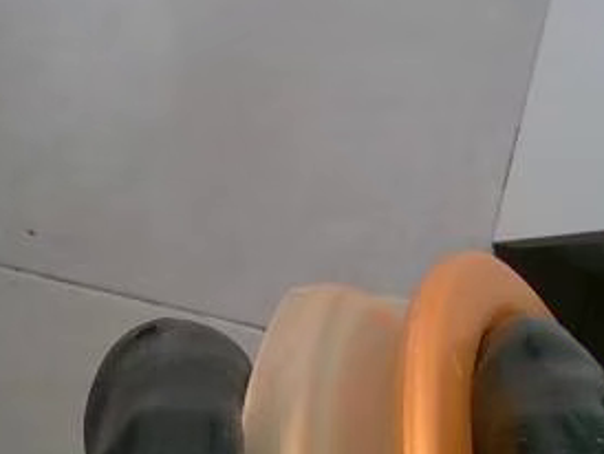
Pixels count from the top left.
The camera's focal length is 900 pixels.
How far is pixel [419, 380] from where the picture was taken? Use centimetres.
I'd say 7.8 cm.
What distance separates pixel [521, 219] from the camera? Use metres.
Somewhere near 0.654 m.
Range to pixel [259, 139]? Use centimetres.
Looks like 65.0 cm.
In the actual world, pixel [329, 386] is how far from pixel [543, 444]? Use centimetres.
Just about 2.0 cm.
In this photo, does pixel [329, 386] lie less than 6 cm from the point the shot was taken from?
No
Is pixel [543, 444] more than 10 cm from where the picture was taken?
No
